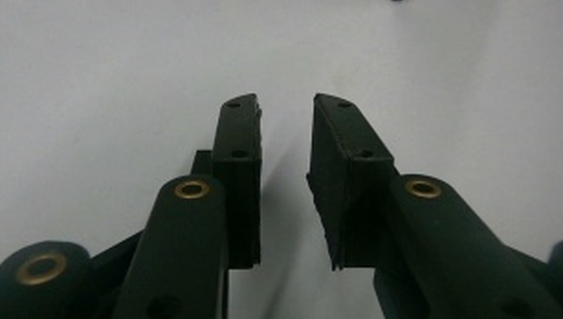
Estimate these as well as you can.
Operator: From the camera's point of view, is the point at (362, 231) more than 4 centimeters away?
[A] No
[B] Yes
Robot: B
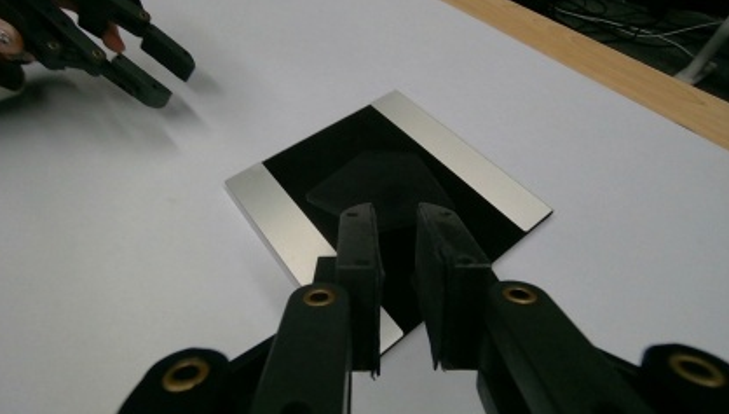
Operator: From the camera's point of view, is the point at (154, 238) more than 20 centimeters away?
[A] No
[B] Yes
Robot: B
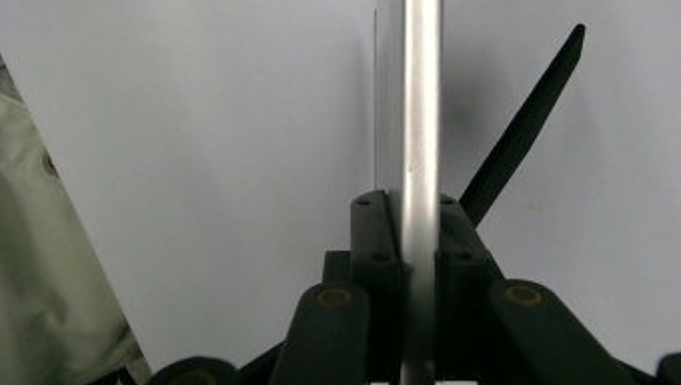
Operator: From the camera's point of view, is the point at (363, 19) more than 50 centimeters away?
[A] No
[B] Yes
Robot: A
